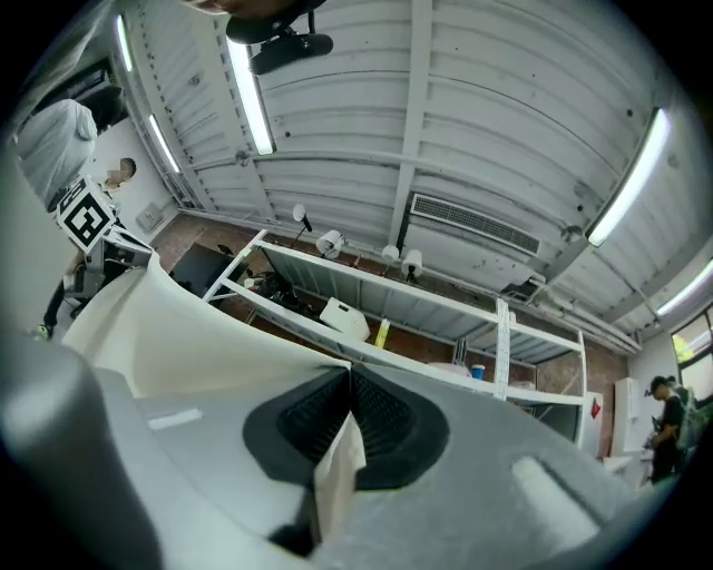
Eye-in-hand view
(1) Please tell me the depth of the surface at (303, 200) as seen from the camera.
Solution: 2.01 m
(2) For this photo, is the surface at (325, 130) or the surface at (402, 278) closer to the camera?
Solution: the surface at (325, 130)
(3) please estimate depth for the surface at (338, 138)
Solution: 1.25 m
